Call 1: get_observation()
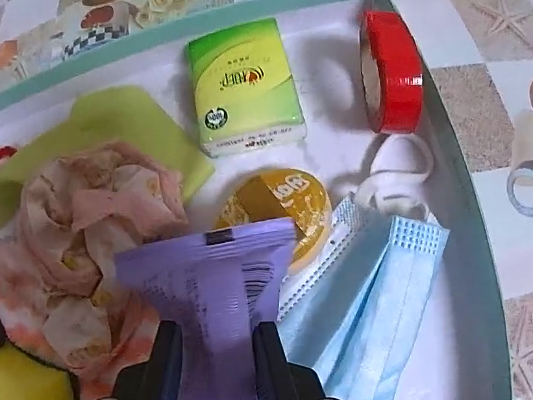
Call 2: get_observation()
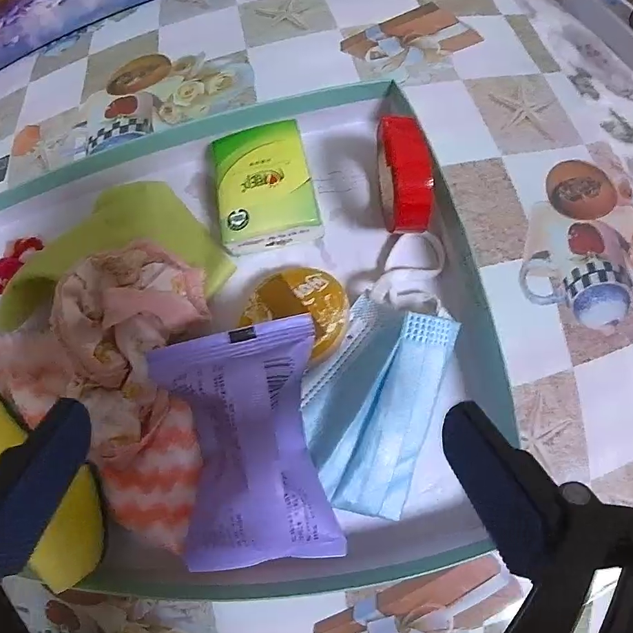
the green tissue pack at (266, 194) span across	4.8 centimeters.
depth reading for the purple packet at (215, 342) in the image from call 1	11.4 centimeters.
